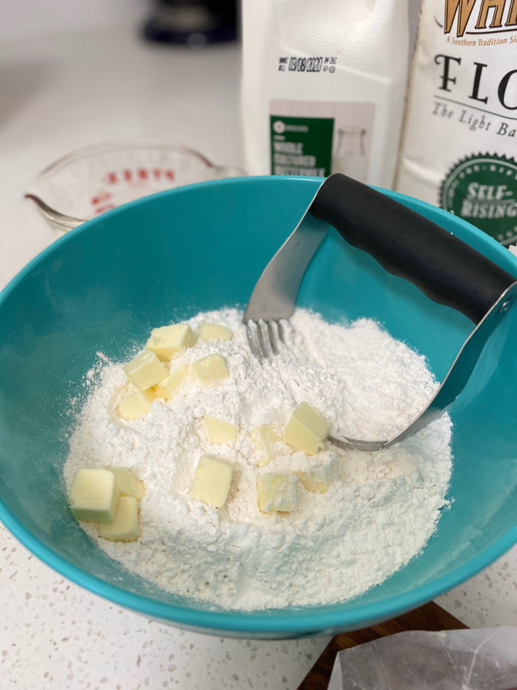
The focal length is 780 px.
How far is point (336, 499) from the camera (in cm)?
32.8
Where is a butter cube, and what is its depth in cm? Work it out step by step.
Position in the image: (211, 481)
Opposite edges: (209, 505), (214, 457)
Apparent size = √((214 − 209)² + (505 − 457)²) = 48 px
Real size ≈ 2.0 cm
Distance = focal length × real size / apparent size = 780 × 2.0 / 48 = 32.5 cm
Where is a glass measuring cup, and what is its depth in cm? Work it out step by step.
Position in the image: (116, 178)
Opposite edges: (27, 197), (242, 170)
Apparent size = √((242 − 27)² + (197 − 170)²) = 217 px
Real size ≈ 13.7 cm
Distance = focal length × real size / apparent size = 780 × 13.7 / 217 = 49.2 cm
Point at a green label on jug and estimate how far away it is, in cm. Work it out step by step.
Position in the image: (301, 145)
Opposite edges: (270, 140), (332, 151)
Apparent size = √((332 − 270)² + (151 − 140)²) = 63 px
Real size ≈ 3.4 cm
Distance = focal length × real size / apparent size = 780 × 3.4 / 63 = 42.1 cm
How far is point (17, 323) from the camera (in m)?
0.34
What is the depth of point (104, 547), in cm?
31.7
